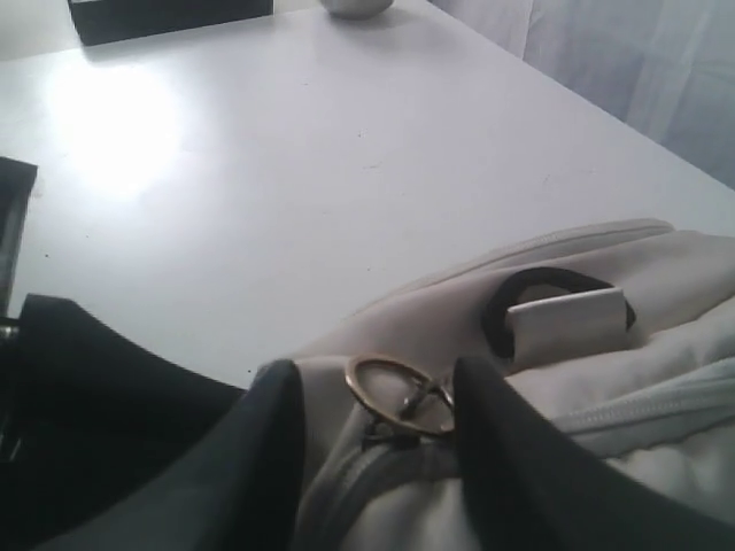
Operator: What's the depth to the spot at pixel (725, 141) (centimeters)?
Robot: 65.8
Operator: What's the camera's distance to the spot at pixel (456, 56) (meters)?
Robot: 0.778
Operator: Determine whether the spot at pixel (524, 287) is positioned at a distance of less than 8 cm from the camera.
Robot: No.
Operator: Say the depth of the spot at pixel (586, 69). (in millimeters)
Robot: 805
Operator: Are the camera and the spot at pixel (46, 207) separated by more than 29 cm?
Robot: Yes.
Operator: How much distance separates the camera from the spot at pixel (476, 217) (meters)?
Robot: 0.526
